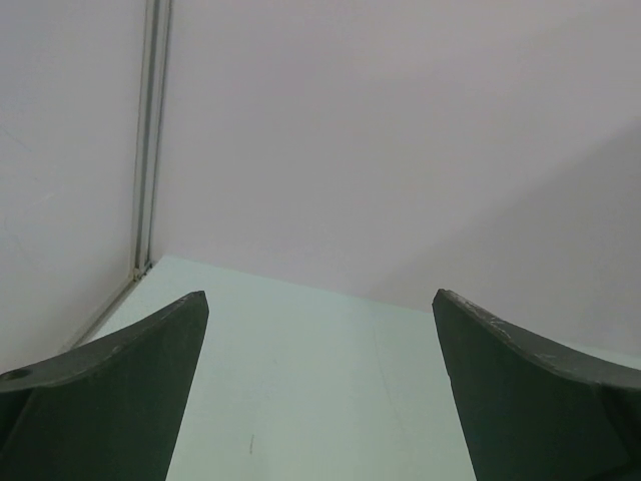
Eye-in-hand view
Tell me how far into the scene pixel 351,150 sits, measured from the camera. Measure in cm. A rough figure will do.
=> around 70 cm
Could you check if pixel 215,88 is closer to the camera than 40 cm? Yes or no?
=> no
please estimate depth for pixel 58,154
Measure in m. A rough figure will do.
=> around 0.46 m
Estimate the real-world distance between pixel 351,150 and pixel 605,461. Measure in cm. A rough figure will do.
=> around 67 cm
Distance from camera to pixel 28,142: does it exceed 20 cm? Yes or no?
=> yes
